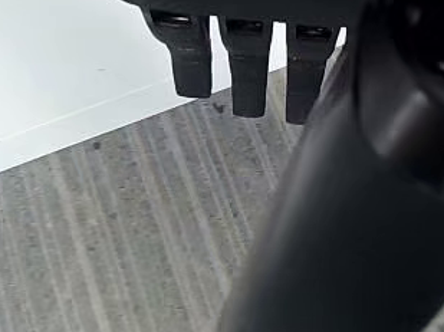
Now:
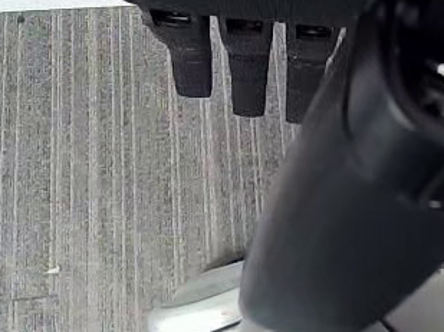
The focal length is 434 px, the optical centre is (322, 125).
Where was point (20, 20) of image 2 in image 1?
[97, 147]
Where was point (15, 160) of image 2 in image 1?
[140, 288]
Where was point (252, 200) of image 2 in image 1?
hidden
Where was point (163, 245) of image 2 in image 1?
hidden
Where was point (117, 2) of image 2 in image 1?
[186, 99]
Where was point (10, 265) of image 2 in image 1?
out of view
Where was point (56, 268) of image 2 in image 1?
out of view
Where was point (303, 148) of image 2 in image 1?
on the gripper
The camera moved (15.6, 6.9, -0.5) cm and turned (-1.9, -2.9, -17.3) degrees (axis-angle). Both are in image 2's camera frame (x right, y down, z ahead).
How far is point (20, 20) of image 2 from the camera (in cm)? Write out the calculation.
Same point in image 1: (97, 147)
Lens distortion: small
With the camera's turn undone = (97, 147) rotated by (1.9, 2.9, 17.3) degrees = (129, 69)
Shift in x = 129 − 20 = 109 px
Pixels from centre = 129 − 322 = -193 px
Depth = (focal length × move right − pixels from centre × move ahead) ÷ shift = (434 × 15.6 − (-193) × (-0.5)) ÷ 109 = (6770.4 − 96.5) ÷ 109 = 6673.9 ÷ 109 = 61.2 cm
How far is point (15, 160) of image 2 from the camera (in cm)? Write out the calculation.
Same point in image 1: (140, 288)
Lens distortion: small
With the camera's turn undone = (140, 288) rotated by (1.9, 2.9, 17.3) degrees = (130, 213)
Shift in x = 130 − 15 = 115 px
Pixels from centre = 130 − 322 = -192 px
Depth = (focal length × move right − pixels from centre × move ahead) ÷ shift = (434 × 15.6 − (-192) × (-0.5)) ÷ 115 = (6770.4 − 96) ÷ 115 = 6674.4 ÷ 115 = 58.0 cm
